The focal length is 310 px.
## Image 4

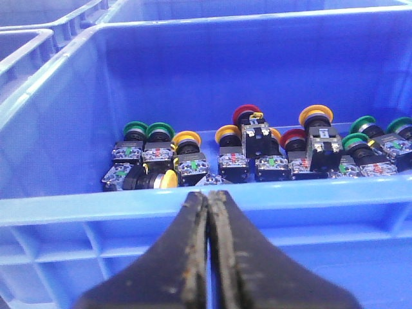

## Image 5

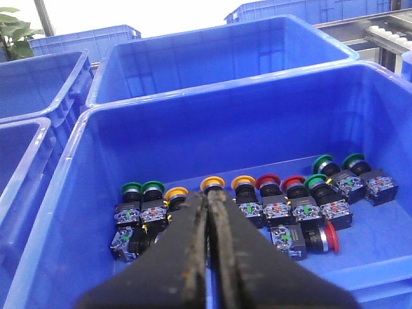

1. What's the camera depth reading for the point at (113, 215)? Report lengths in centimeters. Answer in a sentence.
Judging by eye, the point at (113, 215) is 45.0 cm from the camera.
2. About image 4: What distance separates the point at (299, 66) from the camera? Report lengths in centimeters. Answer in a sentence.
The distance between the lens and the point at (299, 66) is 42.2 cm.
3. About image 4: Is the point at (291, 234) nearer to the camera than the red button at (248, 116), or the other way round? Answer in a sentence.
Checking the red button at (248, 116) against the point at (291, 234), the one with less depth is the point at (291, 234).
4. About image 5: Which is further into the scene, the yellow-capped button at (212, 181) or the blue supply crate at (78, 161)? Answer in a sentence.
Given the yellow-capped button at (212, 181) and the blue supply crate at (78, 161), the farther one from the lens is the yellow-capped button.
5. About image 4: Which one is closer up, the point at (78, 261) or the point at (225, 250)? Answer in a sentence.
Looking at the point at (78, 261) and the point at (225, 250), the camera sits closer to the point at (225, 250).
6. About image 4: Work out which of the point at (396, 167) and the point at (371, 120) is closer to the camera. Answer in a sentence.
Between the point at (396, 167) and the point at (371, 120), the one that comes first in depth is the point at (396, 167).
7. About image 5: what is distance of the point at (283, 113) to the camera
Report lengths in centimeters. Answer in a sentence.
The point at (283, 113) sits 49.2 cm from the camera.
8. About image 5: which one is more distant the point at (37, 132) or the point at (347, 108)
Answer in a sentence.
Out of the point at (37, 132) and the point at (347, 108), the one further from the camera is the point at (347, 108).
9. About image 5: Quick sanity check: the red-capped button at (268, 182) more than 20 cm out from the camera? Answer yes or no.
yes
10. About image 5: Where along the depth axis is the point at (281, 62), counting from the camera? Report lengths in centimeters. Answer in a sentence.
The point at (281, 62) has a depth from the camera of 78.1 cm.
